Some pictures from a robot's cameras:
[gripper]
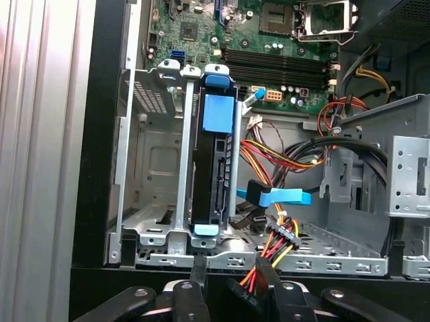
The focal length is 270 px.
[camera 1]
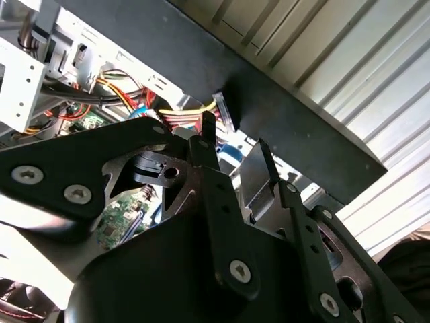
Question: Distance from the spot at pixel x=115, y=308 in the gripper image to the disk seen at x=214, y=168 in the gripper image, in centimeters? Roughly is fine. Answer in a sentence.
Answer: The estimated distance from the spot at pixel x=115, y=308 in the gripper image to the disk seen at x=214, y=168 in the gripper image is 12 cm.

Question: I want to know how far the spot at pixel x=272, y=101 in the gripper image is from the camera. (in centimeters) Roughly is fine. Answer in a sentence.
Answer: The camera is separated from the spot at pixel x=272, y=101 in the gripper image by 33 cm.

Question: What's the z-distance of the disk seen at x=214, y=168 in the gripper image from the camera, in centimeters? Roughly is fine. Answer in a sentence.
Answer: The estimated depth of the disk seen at x=214, y=168 in the gripper image from the camera is 19 cm.

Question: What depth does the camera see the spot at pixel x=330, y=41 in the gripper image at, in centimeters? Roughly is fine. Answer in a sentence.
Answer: From the lens, the spot at pixel x=330, y=41 in the gripper image is about 34 cm away.

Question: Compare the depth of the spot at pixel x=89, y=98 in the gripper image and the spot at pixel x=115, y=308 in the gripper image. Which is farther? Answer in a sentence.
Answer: Of the spot at pixel x=89, y=98 in the gripper image and the spot at pixel x=115, y=308 in the gripper image, the more remote from the camera is the spot at pixel x=89, y=98 in the gripper image.

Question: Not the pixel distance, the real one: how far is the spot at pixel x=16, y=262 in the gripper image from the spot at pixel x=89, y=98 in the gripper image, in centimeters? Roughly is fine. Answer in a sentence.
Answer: Measured in 3D, the distance from the spot at pixel x=16, y=262 in the gripper image to the spot at pixel x=89, y=98 in the gripper image is 28 cm.

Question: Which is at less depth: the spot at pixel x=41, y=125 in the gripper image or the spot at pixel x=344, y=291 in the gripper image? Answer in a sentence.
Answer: In the comparison between the spot at pixel x=41, y=125 in the gripper image and the spot at pixel x=344, y=291 in the gripper image, the closer to the camera is the spot at pixel x=344, y=291 in the gripper image.

